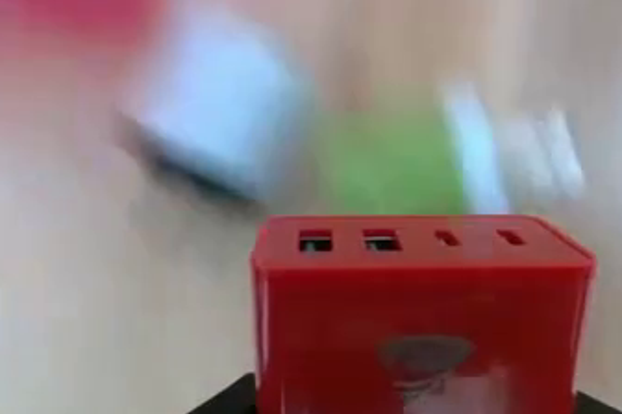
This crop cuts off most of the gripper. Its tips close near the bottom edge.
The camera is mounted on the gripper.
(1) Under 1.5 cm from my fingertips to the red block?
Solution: no
